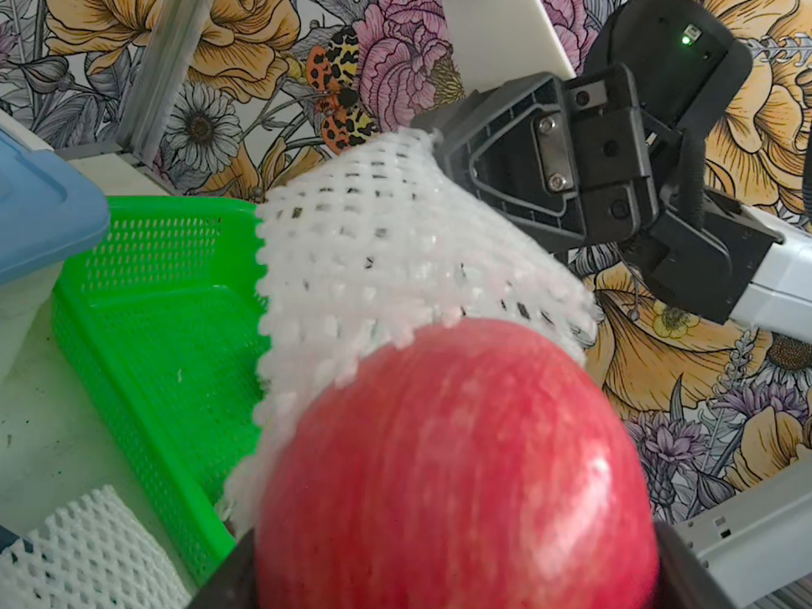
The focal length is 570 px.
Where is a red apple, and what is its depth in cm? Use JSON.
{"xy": [460, 557], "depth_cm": 7.1}
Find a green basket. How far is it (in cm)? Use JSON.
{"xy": [158, 309], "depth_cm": 57.7}
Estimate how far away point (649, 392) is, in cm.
75.7
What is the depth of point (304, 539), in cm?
7.8
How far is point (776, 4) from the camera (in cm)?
61.3
